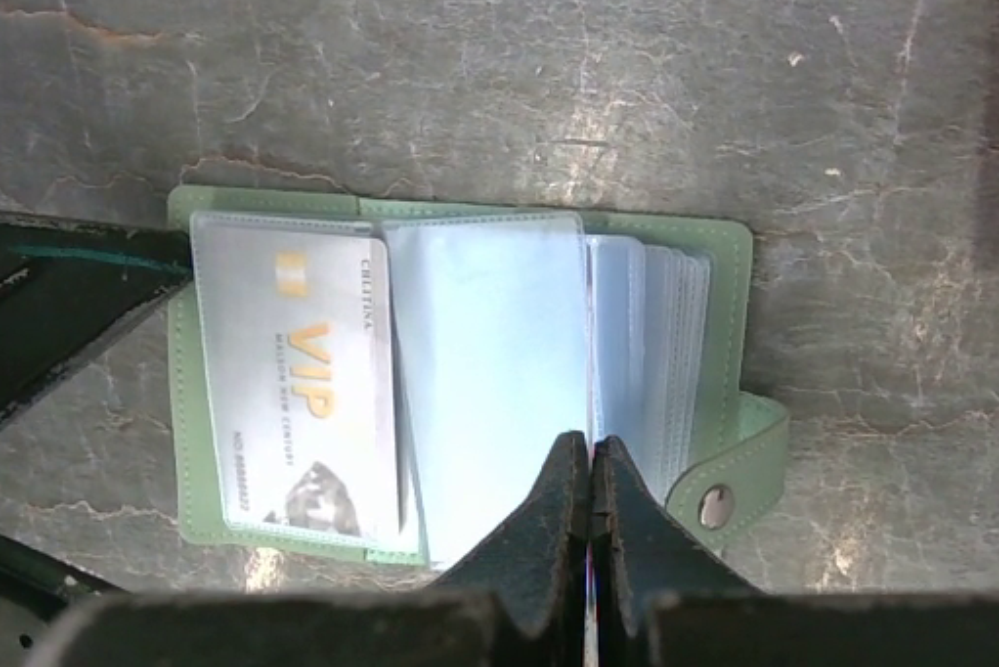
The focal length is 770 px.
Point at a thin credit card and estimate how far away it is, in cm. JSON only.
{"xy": [294, 300], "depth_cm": 20.0}
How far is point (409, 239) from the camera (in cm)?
19.4
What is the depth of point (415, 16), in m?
0.187
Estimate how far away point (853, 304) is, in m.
0.178
